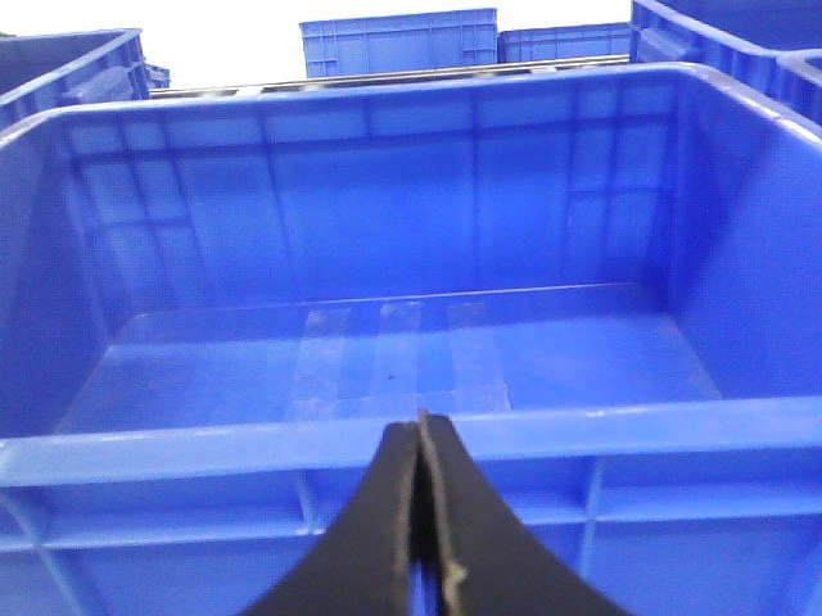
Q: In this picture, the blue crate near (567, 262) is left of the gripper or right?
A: Right, as far as I can tell.
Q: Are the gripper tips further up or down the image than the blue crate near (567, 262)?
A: The gripper tips are further down in the image.
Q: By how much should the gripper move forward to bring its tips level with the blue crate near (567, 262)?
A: Approx. 32.8 centimetres.
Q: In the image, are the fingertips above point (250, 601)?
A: Yes.
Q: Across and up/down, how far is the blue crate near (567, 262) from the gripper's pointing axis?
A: It's 11.1 centimetres right and 6.5 centimetres down in the gripper's frame.
